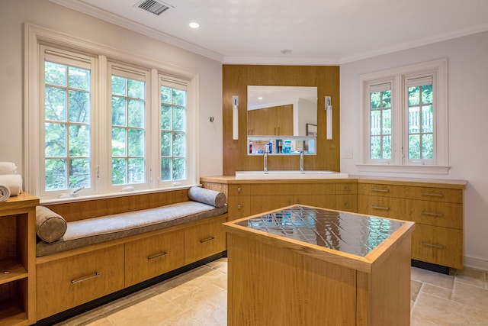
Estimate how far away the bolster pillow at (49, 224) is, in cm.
175.7
